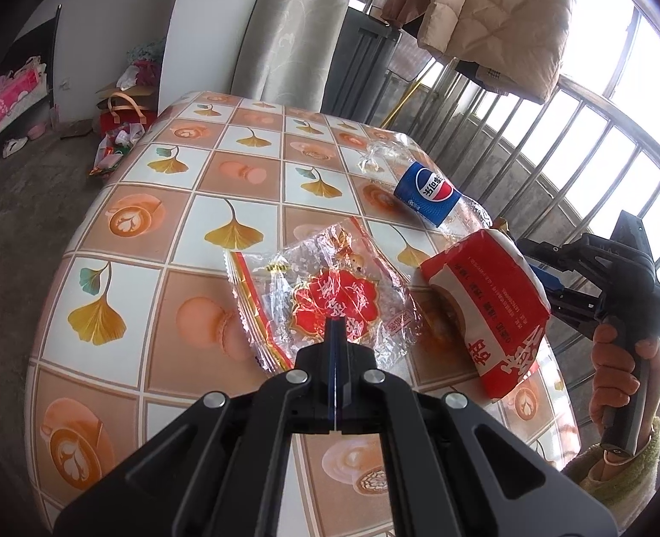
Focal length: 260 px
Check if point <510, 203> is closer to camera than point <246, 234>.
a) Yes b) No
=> b
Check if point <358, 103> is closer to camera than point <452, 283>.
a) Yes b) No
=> b
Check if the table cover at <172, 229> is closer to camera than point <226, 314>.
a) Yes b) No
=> b
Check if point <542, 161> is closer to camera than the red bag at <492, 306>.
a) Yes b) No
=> b
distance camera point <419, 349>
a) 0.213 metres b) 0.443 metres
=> a
